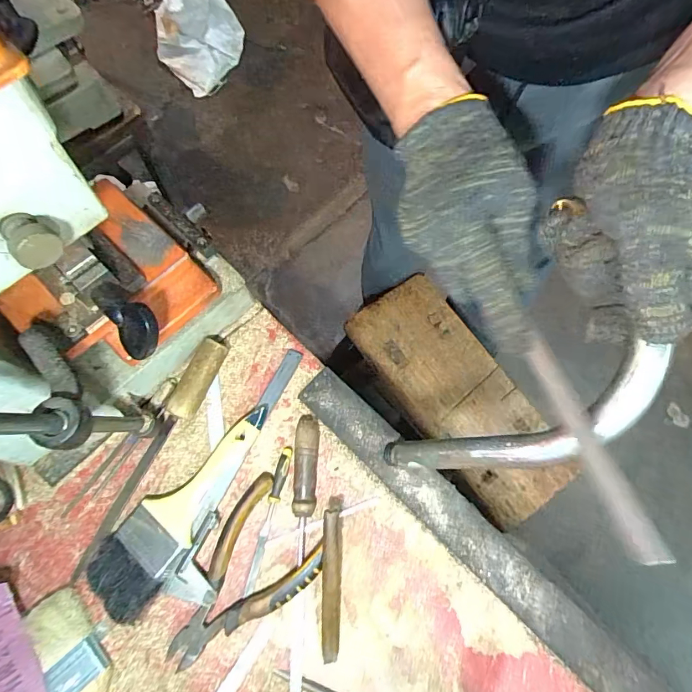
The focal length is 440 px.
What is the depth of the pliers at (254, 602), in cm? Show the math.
Edge pixels: (177, 669), (322, 547)
Real span across the view ≈ 15.4 cm
Span in the image = √((322 - 177)² + (669 - 547)²) = 189 px
Distance from the camera = focal length × real span / span in the image = 440 × 15.4 / 189 = 35.9 cm
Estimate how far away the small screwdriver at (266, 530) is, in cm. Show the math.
Edge pixels: (289, 447), (244, 597)
Real span across the view ≈ 13.5 cm
Span in the image = √((289 - 244)² + (597 - 447)²) = 157 px
Distance from the camera = focal length × real span / span in the image = 440 × 13.5 / 157 = 37.8 cm
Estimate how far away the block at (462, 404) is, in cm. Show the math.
Edge pixels: (371, 302), (540, 508)
Real span across the view ≈ 38.5 cm
Span in the image = √((540 - 371)² + (508 - 302)²) = 266 px
Distance from the camera = focal length × real span / span in the image = 440 × 38.5 / 266 = 63.7 cm
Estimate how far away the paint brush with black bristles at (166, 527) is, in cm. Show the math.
Edge pixels: (87, 571), (264, 424)
Real span across the view ≈ 19.6 cm
Span in the image = √((264 - 87)² + (571 - 424)²) = 230 px
Distance from the camera = focal length × real span / span in the image = 440 × 19.6 / 230 = 37.5 cm
